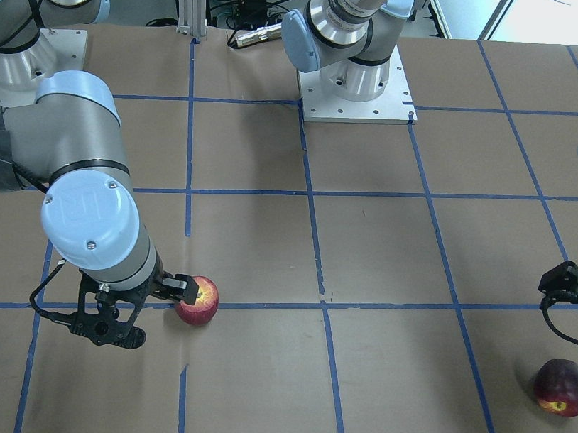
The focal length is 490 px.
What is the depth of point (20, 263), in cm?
87.7
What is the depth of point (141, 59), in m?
1.151
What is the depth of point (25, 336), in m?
0.813
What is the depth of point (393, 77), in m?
1.132
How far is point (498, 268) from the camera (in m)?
0.916
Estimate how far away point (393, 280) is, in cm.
89.8
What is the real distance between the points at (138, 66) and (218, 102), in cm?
21.6
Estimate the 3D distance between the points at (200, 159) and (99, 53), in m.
0.392
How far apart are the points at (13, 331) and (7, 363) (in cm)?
5.2
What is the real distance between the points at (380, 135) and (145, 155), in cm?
50.3
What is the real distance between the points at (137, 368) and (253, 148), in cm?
50.2
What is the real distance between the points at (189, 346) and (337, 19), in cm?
60.4
